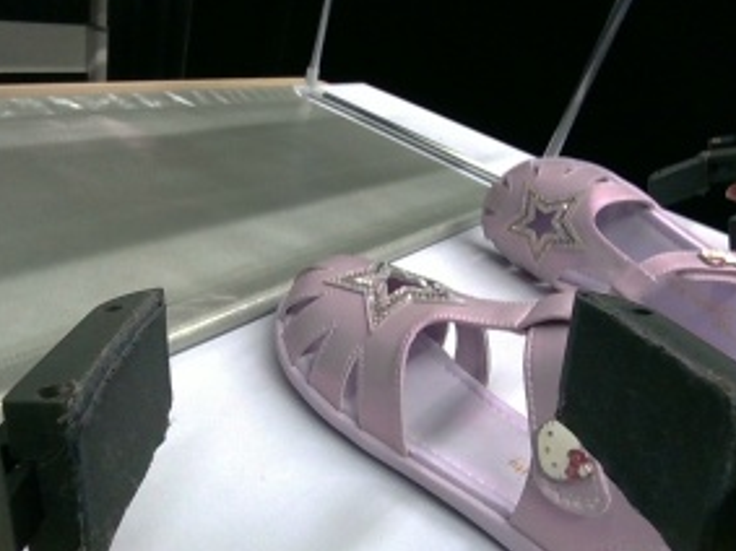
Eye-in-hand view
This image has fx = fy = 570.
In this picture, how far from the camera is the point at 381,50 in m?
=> roughly 1.436 meters
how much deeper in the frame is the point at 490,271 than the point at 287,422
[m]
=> roughly 0.146 meters
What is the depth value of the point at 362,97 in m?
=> roughly 0.615 meters
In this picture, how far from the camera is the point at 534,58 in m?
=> roughly 1.215 meters
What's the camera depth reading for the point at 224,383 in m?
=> roughly 0.212 meters
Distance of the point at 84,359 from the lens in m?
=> roughly 0.071 meters
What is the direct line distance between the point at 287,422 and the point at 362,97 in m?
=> roughly 0.479 meters
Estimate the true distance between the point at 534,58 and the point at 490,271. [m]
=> roughly 1.011 meters
